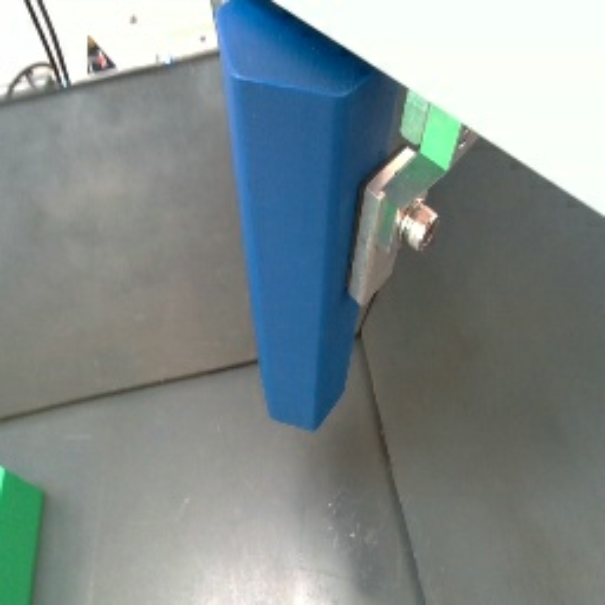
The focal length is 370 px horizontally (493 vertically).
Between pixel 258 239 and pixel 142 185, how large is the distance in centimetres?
25.2

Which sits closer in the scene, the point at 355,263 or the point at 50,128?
the point at 355,263

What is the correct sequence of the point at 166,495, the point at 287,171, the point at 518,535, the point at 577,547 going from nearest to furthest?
1. the point at 287,171
2. the point at 577,547
3. the point at 518,535
4. the point at 166,495

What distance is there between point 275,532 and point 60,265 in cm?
26.2

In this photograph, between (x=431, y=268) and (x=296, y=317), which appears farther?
(x=431, y=268)

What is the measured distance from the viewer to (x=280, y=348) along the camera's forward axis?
6.19 inches

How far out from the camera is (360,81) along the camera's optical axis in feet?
0.288

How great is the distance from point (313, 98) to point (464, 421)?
9.09 inches

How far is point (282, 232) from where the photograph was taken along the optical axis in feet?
0.381

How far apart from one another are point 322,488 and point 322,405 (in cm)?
14.1

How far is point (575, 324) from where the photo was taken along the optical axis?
223mm

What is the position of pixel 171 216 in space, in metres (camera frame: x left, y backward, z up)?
(0.112, -0.335, 0.061)

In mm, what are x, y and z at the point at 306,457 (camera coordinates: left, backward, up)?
(-9, -319, -98)

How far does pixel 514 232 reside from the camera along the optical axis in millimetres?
264

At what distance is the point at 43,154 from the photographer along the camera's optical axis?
1.061ft

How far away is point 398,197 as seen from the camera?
107 mm

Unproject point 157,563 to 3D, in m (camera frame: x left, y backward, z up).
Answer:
(0.110, -0.291, -0.154)

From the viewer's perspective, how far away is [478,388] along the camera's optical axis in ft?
0.849

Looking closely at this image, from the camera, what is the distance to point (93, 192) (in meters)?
0.329

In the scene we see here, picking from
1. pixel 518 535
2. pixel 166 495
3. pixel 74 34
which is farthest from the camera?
pixel 74 34

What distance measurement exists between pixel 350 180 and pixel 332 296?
3.6 centimetres

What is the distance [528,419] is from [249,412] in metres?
0.220

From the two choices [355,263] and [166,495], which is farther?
[166,495]
